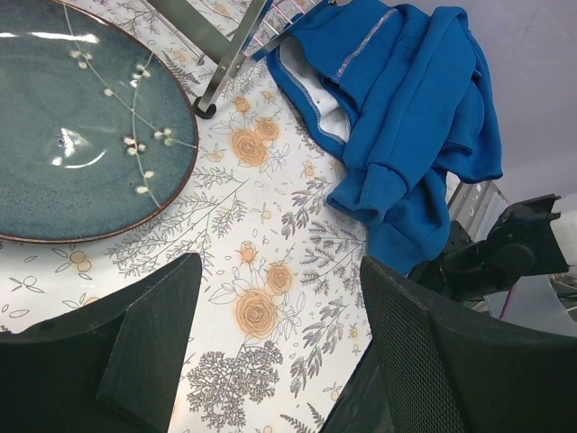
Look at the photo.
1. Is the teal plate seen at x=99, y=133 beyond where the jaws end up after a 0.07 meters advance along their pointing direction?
yes
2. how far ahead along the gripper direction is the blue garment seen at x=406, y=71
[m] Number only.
0.366
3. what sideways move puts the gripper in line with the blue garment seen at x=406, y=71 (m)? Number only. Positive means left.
-0.164
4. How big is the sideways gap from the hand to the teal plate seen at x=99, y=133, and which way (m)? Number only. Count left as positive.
0.146
